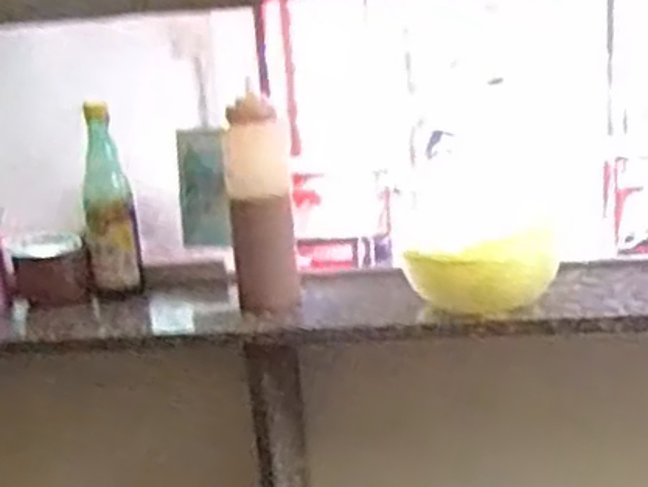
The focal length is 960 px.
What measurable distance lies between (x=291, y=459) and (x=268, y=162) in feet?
1.256

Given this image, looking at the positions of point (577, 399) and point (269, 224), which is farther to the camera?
point (577, 399)

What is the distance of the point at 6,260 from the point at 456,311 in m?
0.591

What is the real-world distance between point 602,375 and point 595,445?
10.2 centimetres

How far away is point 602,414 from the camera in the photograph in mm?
1304

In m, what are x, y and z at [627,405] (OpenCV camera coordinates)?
(0.417, 0.222, 1.299)

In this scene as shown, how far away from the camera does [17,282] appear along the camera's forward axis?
125.5 cm

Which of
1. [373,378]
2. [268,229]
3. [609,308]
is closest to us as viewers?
[609,308]

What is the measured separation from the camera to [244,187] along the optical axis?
1078 mm

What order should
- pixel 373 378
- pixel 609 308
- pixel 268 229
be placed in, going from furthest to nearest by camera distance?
pixel 373 378 → pixel 268 229 → pixel 609 308

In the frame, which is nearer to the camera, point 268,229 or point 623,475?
point 268,229

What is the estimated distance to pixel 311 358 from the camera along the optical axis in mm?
1162

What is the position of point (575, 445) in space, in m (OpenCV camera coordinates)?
(0.350, 0.281, 1.313)

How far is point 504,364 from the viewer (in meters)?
1.275

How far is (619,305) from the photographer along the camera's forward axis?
100.8 centimetres

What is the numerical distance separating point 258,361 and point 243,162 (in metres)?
0.222

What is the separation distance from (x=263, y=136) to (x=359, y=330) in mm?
245

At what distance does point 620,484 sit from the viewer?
1.318m

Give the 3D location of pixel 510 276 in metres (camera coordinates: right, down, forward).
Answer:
(0.198, 0.035, 1.007)

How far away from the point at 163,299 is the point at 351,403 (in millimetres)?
274

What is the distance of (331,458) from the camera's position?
1236mm

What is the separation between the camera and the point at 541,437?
131.0 centimetres
